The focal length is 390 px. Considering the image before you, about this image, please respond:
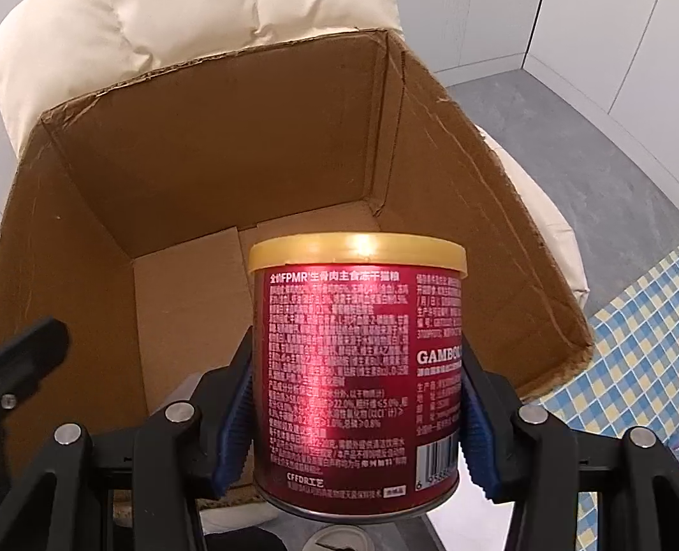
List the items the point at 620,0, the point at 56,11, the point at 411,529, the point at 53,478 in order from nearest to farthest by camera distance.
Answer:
the point at 53,478 < the point at 56,11 < the point at 411,529 < the point at 620,0

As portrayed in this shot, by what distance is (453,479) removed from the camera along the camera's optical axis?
9.0 centimetres

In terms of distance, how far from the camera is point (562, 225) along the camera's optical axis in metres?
0.31

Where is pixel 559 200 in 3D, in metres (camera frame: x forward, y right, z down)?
(1.053, 0.680, -0.222)

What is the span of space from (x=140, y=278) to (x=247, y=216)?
0.478ft

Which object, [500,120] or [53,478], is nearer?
[53,478]

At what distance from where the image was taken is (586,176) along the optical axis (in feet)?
3.65

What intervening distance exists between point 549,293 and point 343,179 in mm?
277

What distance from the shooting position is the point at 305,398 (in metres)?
0.08

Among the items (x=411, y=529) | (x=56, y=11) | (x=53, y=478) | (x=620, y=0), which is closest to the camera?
(x=53, y=478)

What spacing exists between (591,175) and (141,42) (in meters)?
1.35

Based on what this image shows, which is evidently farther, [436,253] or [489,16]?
[489,16]

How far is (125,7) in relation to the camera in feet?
1.04

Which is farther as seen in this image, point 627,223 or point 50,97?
point 627,223

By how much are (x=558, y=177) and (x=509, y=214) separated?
1.13m

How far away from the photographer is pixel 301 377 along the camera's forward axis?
0.08m

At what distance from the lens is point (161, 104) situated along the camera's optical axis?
270 mm

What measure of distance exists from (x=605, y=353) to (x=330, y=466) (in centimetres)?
35.6

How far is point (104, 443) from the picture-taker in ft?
0.24

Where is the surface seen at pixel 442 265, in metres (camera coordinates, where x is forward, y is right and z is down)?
(0.089, 0.024, -0.002)

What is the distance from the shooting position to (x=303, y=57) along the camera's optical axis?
27.9cm

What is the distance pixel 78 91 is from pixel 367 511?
0.48 metres

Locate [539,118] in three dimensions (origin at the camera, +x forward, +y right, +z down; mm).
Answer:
(1263, 765, -593)
